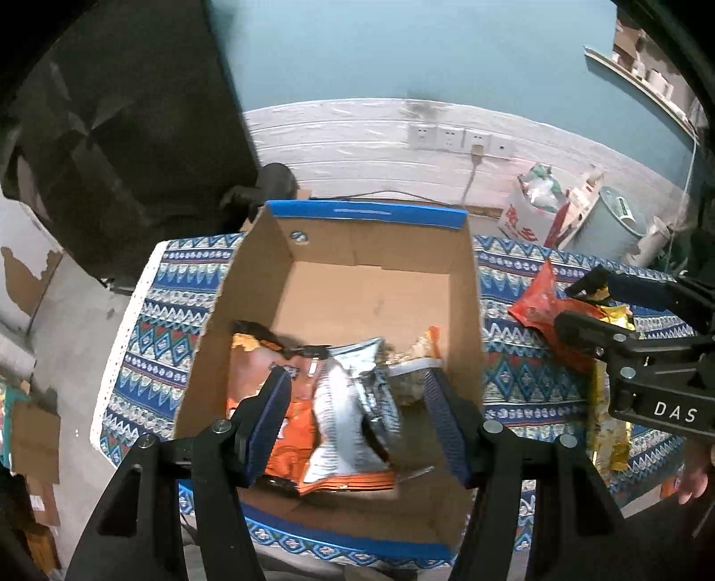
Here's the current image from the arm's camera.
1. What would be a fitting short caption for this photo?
Snack-style packets in a cardboard box
2. What depth would a depth sensor at the camera report for the spot at (478, 420)?
7.7 cm.
3. Out of the red bag at (536, 304) and the orange snack bag at (294, 420), which one is the farther away?
The red bag.
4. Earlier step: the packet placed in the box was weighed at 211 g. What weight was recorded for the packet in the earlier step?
211 g
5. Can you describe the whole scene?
An open cardboard box holding several shiny packets sits on a table covered with a patterned cloth, with black gripper fingers reaching in from the bottom of the view. More red and gold packaging lies on the cloth to the right, next to another black gripper. Behind the table are a light blue and white wall with power outlets, a bin and some clutter.
6. Does the cardboard box at (250, 286) fall at a range of less than 70 cm from the camera? (yes/no)
Yes.
7. Judging by depth only, is the patterned tablecloth at (505, 380) nearer to the viewer than the silver bag at (339, 402)? (yes/no)
No.
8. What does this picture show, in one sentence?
A black two-fingered gripper is held over an open cardboard box containing silver and orange packets on a cloth-covered table.
